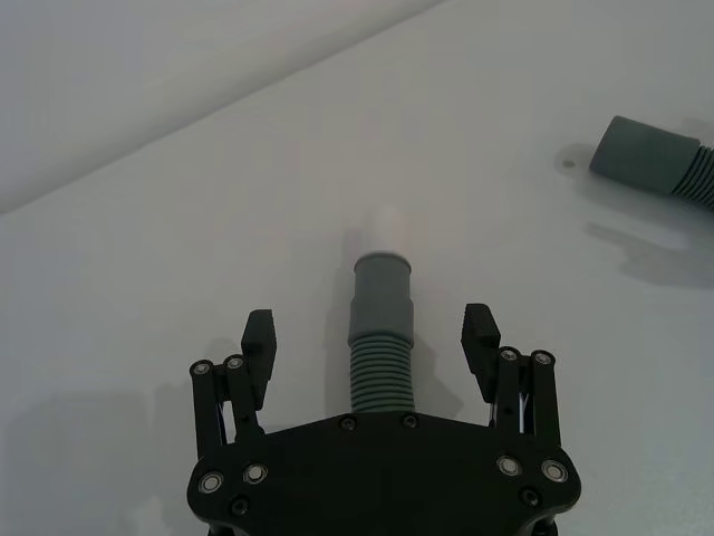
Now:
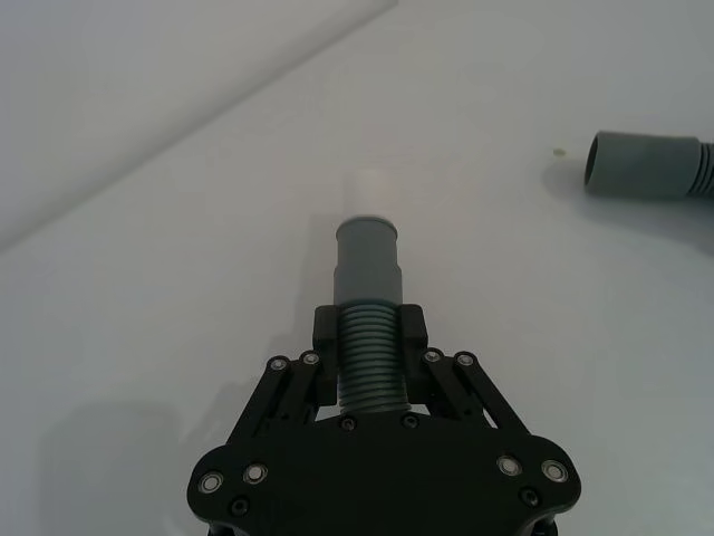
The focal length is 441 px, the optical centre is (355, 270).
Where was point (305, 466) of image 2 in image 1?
on the gripper
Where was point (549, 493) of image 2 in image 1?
on the gripper
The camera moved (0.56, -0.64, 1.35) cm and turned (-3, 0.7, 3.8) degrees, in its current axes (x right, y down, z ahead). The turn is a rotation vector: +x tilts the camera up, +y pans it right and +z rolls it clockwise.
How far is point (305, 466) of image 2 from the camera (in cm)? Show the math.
Same point in image 1: it moves with the camera, so can't triangulate
Depth by eye ~ 9.0 cm
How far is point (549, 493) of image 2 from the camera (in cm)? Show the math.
Same point in image 1: it moves with the camera, so can't triangulate
Depth by eye ~ 8.3 cm
